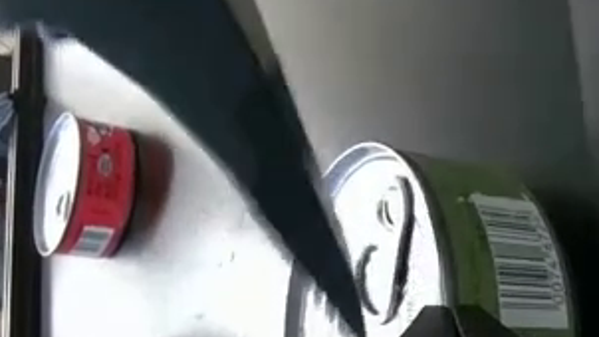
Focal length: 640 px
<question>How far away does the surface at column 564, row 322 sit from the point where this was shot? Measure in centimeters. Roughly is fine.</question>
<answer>~12 centimeters</answer>
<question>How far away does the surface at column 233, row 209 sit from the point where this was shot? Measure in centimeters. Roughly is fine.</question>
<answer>~29 centimeters</answer>
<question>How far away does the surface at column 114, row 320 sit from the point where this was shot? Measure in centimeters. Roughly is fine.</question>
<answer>~39 centimeters</answer>
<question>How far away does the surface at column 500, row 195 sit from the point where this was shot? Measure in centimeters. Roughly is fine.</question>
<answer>~13 centimeters</answer>
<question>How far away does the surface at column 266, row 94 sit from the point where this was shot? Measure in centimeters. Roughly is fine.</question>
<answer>~10 centimeters</answer>
